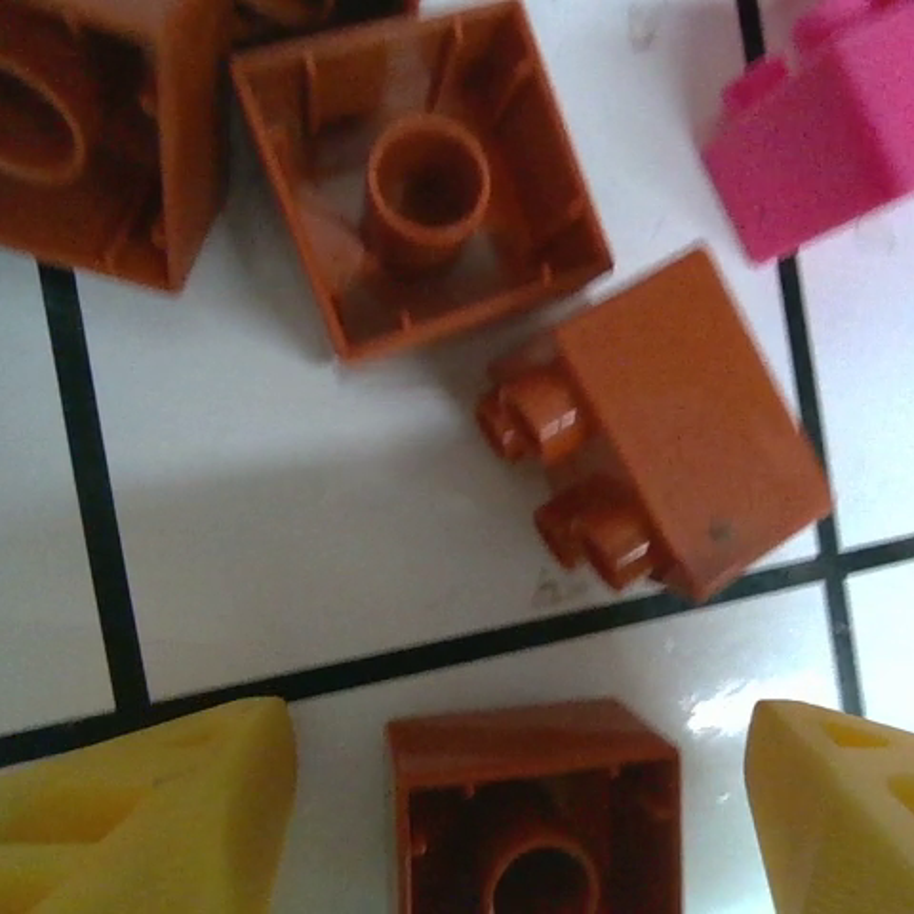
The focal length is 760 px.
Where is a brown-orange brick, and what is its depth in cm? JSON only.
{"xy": [534, 810], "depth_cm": 8.7}
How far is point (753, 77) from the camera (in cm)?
10.0
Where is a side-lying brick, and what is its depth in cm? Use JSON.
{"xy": [673, 431], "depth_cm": 7.5}
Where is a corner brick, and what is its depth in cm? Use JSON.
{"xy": [44, 117], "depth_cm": 7.4}
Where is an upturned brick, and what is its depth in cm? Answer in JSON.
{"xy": [416, 181], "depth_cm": 8.9}
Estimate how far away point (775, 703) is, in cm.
8.7
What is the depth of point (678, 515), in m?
0.075
